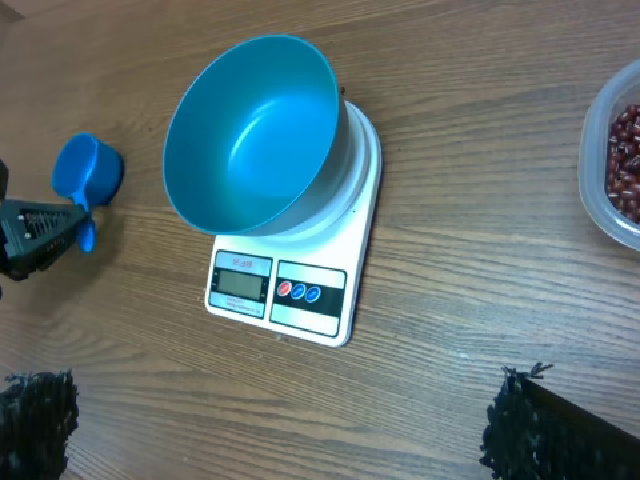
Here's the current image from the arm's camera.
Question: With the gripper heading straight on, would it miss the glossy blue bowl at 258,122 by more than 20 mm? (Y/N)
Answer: Y

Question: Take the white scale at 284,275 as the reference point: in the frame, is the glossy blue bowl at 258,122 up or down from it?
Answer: up

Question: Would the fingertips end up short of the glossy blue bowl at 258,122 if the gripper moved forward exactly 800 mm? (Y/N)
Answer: N

